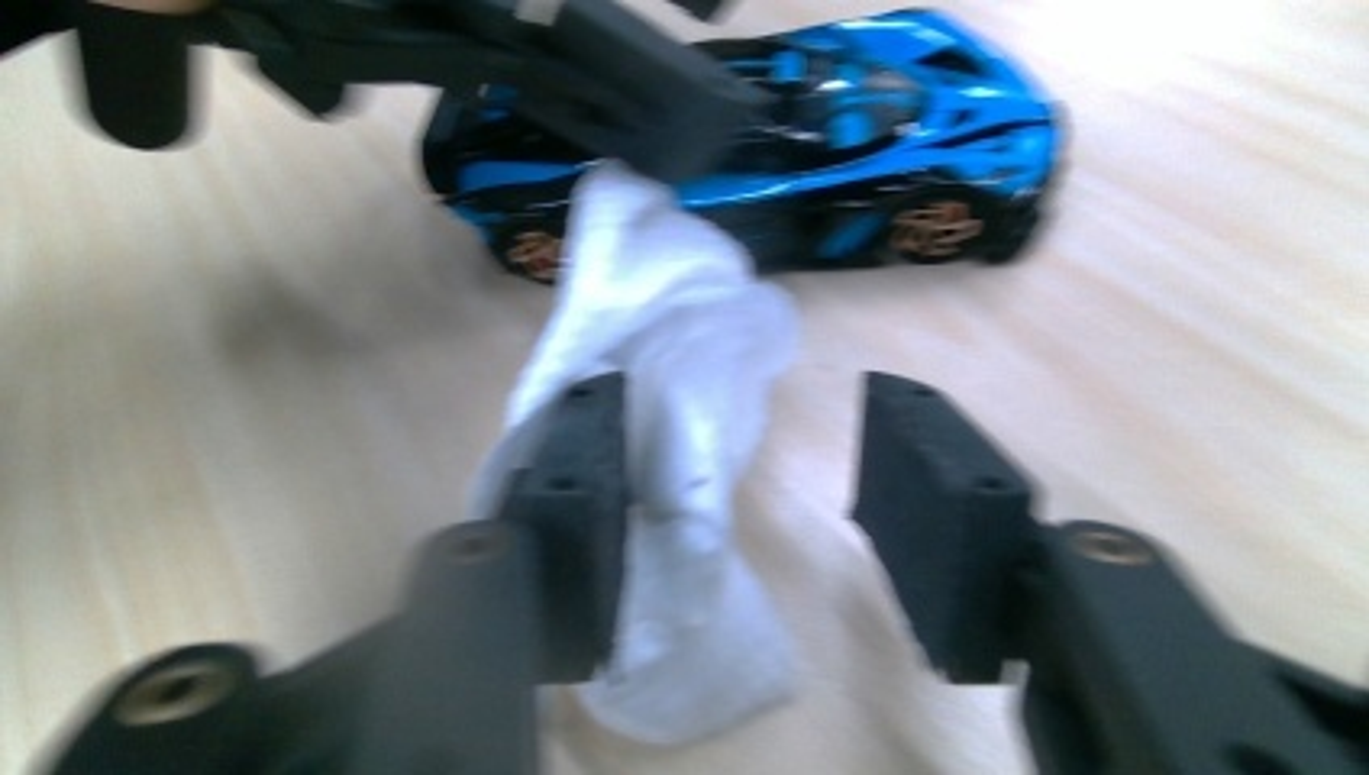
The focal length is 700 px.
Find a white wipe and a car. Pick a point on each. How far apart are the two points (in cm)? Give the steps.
White wipe: pixel (666, 314), depth ≈ 10.1 cm
Car: pixel (892, 163), depth ≈ 15.2 cm
Offset across the image ≈ 6.1 cm
Depth offset = 15.2 - 10.1 = 5.1 cm
Distance = sqrt(offset across the image^2 + depth offset^2) = sqrt(6.1^2 + 5.1^2) = 8.0 cm
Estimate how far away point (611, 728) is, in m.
0.101
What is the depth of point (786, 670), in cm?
12.0
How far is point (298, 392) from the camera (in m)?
0.177
